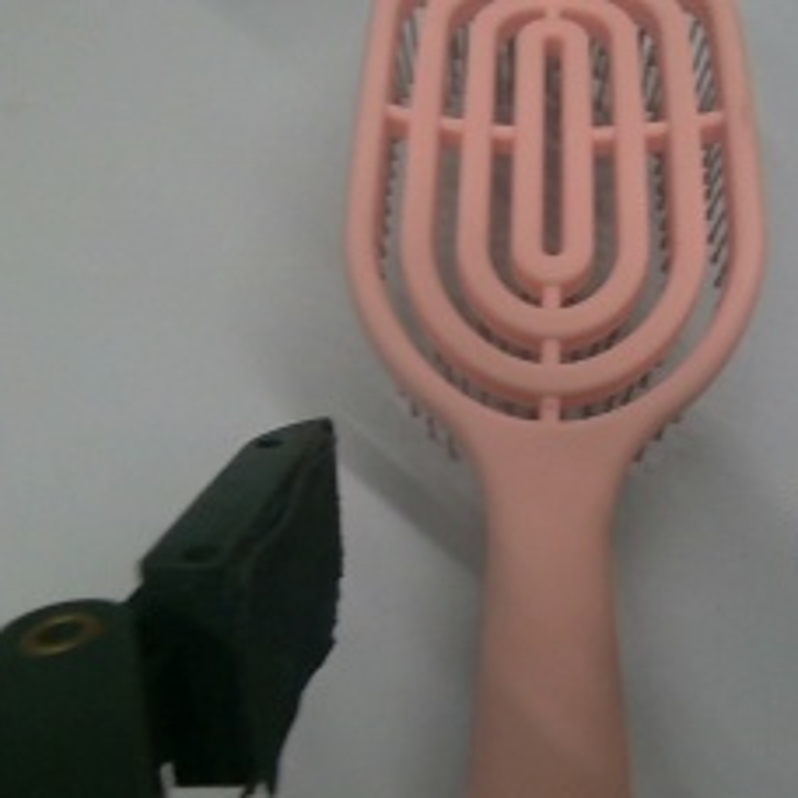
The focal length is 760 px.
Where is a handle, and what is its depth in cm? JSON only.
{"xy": [551, 750], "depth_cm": 10.2}
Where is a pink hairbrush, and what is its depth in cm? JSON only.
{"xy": [554, 232], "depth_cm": 13.6}
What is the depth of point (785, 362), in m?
0.169
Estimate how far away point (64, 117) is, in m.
0.172
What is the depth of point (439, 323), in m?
0.124
